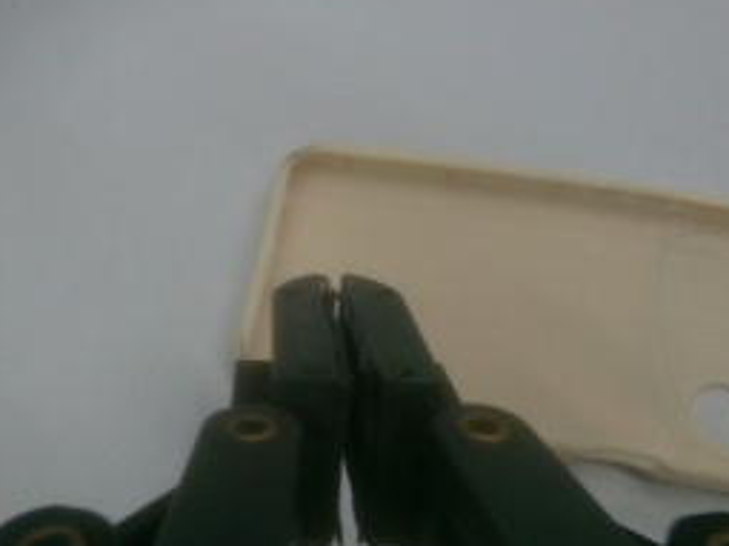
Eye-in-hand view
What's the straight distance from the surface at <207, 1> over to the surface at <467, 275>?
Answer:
14.4cm
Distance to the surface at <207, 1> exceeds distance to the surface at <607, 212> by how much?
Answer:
3.2cm
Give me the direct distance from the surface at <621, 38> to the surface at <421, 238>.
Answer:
11.3cm
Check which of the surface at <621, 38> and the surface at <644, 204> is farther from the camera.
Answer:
the surface at <621, 38>
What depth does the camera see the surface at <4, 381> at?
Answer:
15.7cm
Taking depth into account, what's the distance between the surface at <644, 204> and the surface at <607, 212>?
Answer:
1.2cm
